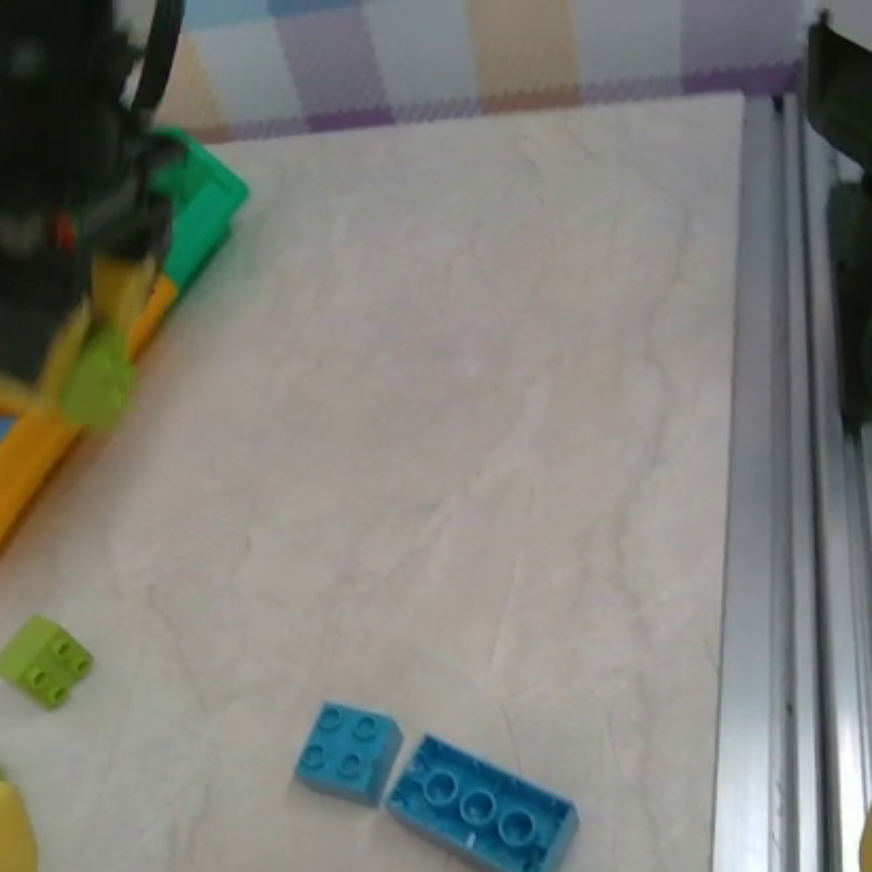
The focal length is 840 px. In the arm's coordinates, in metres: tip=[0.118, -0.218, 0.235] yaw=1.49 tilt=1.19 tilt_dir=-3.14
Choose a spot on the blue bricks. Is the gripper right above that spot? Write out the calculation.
Blue bricks: at (480, 809)
Where the gripper would land: below the image
Gap right in the image ≈ -0.030 m
Gap up in the image ≈ 0.087 m
Image right, in the arm's axes = (cos(yaw), sin(yaw)) = (cos(1.49), sin(1.49)) = (0.081, 0.997)
Image up, in the arm's axes = (-sin(yaw), cos(yaw)) = (-0.997, 0.081)
Move = gap right × image right + gap up × image up = -0.030 × (0.081, 0.997) + 0.087 × (-0.997, 0.081) = (-0.089, -0.023) m
Target = tip + move = (0.118, -0.218) + (-0.089, -0.023) = (0.029, -0.241) m
Distance to move = √((-0.089)² + (-0.023)²) = 0.092 m
Lined up (within 0.02 m)? 0.092 ≥ 0.02, so no
